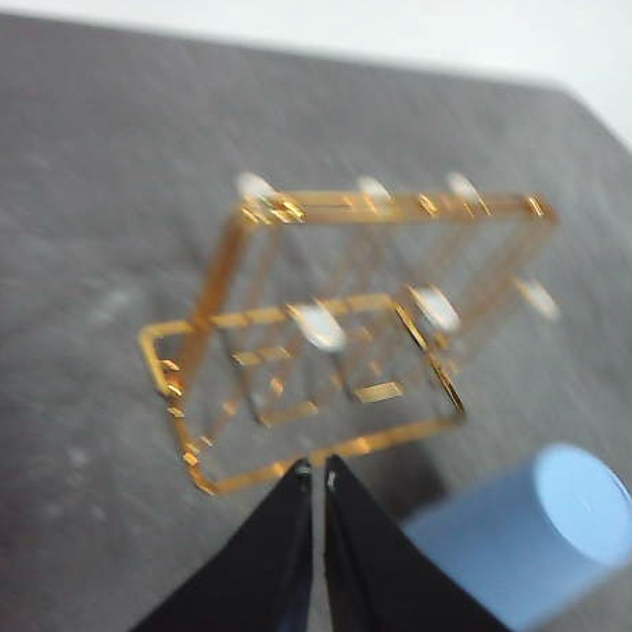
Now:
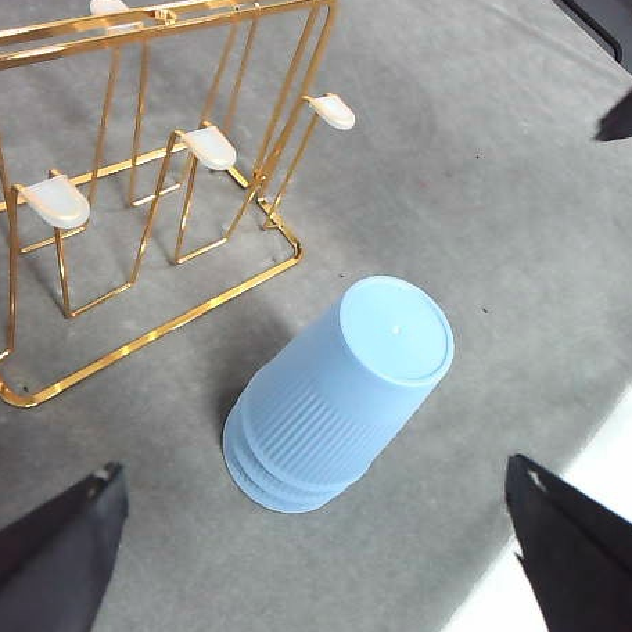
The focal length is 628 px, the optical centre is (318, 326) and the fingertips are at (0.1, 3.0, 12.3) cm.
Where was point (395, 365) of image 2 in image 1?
[586, 535]
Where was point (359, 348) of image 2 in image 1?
[550, 510]
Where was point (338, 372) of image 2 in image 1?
[525, 529]
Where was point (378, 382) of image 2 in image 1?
[565, 547]
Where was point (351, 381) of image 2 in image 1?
[536, 541]
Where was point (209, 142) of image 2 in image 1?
[435, 301]
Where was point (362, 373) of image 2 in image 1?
[551, 535]
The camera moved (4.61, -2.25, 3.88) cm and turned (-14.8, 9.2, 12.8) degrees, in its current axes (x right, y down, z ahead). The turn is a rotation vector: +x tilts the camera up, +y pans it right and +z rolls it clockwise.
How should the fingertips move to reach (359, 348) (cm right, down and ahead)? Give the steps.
Match in image 1: (550, 510)
Lens distortion: small
Without the rotation = (550, 510) rotated by (14.8, -9.2, -12.8) degrees = (451, 299)
Shift in x = 451 - 359 = 92 px
Pixels from centre = 451 - 318 = 133 px
Depth = (focal length × move right - pixels from centre × move ahead) / shift = (628 × 4.61 - 133 × 3.88) / 92 = (2895.08 - 516.04) / 92 = 2379.04 / 92 = 25.9 cm
Right of the camera = (x - centre x) × depth / focal length = (359 - 318) × 25.9 / 628 = 1.7 cm
Down from the camera = (y - centre y) × depth / focal length = (348 - 326) × 25.9 / 628 = 0.9 cm
From the fingertips = (right, down, depth) - fingertips = (1.7, 0.9, 25.9) - (0.1, 3.0, 12.3) = (1.6, -2.1, 13.6) cm
If I closed now, would that point be between the fingertips? no
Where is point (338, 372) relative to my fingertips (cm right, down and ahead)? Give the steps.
Match in image 1: (525, 529)
Lens distortion: small
Without the rotation = (525, 529) rotated by (14.8, -9.2, -12.8) degrees = (431, 321)
Shift in x = 431 - 338 = 93 px
Pixels from centre = 431 - 318 = 113 px
Depth = (focal length × move right - pixels from centre × move ahead) / shift = (628 × 4.61 - 113 × 3.88) / 93 = (2895.08 - 438.44) / 93 = 2456.64 / 93 = 26.4 cm
Right of the camera = (x - centre x) × depth / focal length = (338 - 318) × 26.4 / 628 = 0.8 cm
Down from the camera = (y - centre y) × depth / focal length = (372 - 326) × 26.4 / 628 = 1.9 cm
From the fingertips = (right, down, depth) - fingertips = (0.8, 1.9, 26.4) - (0.1, 3.0, 12.3) = (0.7, -1.1, 14.1) cm
If I closed now, would that point be between the fingertips? no
